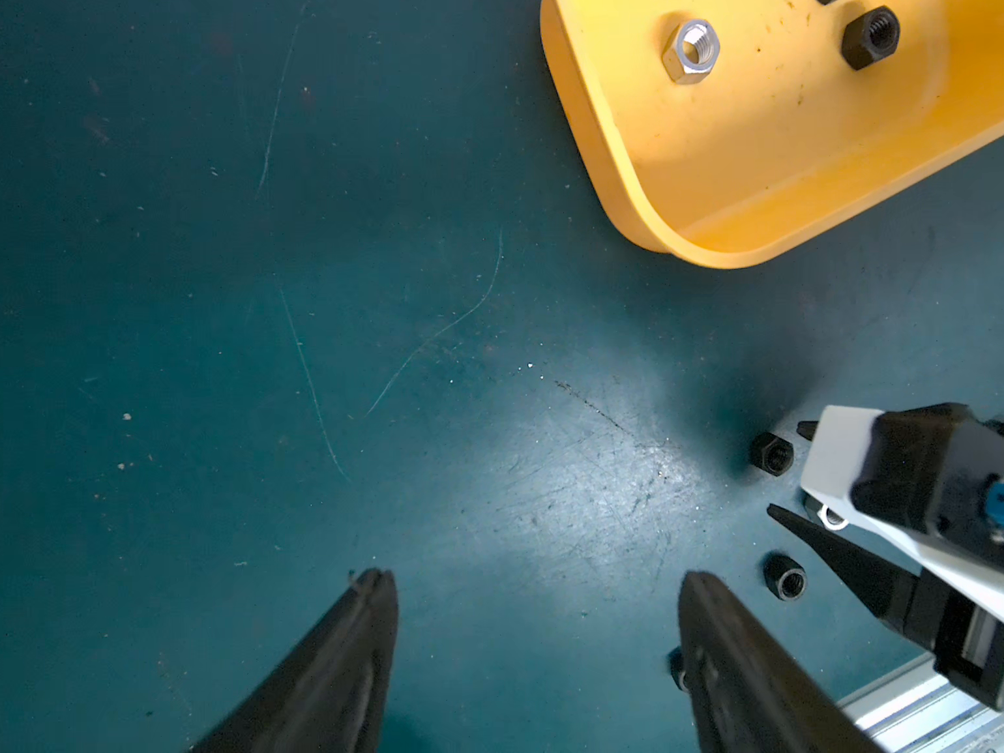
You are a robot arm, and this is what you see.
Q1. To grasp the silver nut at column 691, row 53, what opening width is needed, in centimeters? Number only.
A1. 2.7

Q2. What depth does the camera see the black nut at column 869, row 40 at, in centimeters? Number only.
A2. 23.2

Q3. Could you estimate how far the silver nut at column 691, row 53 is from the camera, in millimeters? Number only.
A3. 225

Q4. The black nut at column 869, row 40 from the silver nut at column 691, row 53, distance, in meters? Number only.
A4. 0.098

